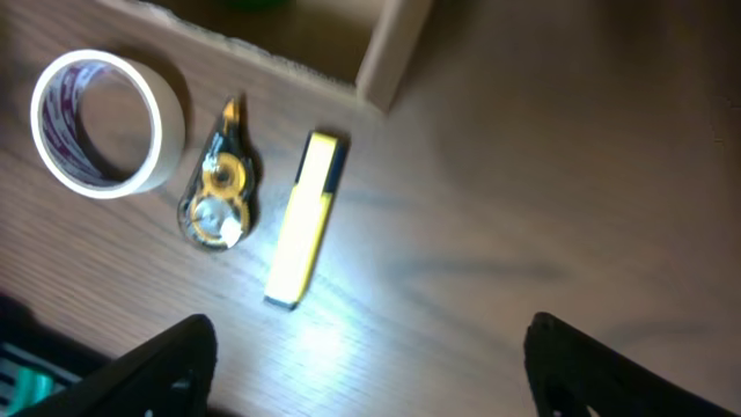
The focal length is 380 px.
Q: On a round trip from its current spot to the pale tape roll and back, does the gripper's outbound leg head left in the camera view?
A: yes
Q: Would swinging the camera left bring the pale tape roll closer to the middle of the image?
A: yes
